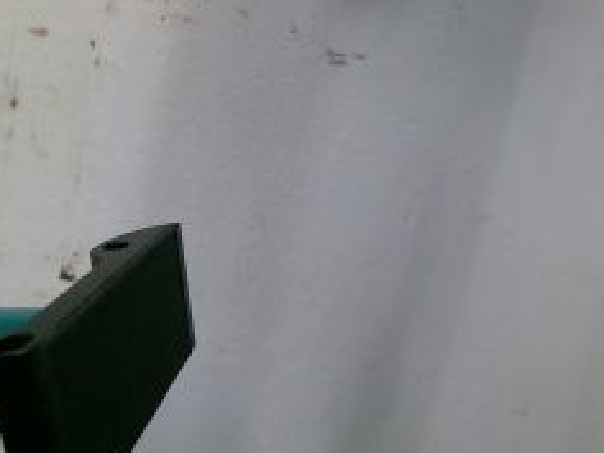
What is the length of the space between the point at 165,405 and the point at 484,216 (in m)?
0.15

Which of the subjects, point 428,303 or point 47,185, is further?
point 47,185

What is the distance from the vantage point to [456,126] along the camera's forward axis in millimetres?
222

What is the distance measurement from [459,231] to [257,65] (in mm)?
108

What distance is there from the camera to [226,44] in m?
0.24

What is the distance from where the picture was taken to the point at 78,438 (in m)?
0.07

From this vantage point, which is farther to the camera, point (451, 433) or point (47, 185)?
point (47, 185)

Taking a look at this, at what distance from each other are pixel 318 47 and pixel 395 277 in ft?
0.33

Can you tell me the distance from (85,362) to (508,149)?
0.19m

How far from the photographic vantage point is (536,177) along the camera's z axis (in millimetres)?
216

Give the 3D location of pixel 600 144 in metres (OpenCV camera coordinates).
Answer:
(0.122, -0.034, 0.212)

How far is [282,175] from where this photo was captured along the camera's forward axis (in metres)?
0.23

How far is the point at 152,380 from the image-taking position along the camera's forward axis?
9.2 cm

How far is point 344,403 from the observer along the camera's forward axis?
0.23m

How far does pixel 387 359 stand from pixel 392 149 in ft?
0.28

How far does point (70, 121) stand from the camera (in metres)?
0.25

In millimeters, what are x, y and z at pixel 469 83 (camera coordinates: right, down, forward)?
(69, -59, 221)

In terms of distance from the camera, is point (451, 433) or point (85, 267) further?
point (85, 267)

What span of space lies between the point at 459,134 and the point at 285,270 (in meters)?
0.09

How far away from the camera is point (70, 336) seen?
7.2 centimetres

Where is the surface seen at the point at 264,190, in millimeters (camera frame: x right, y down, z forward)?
(-14, -15, 234)
